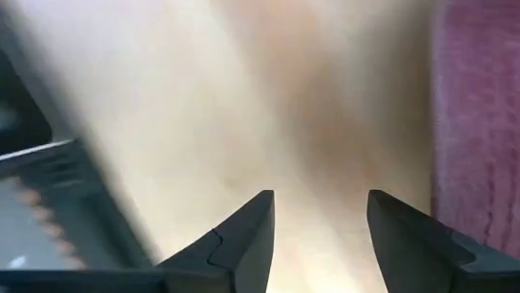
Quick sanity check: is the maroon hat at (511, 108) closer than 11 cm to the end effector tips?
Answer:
yes
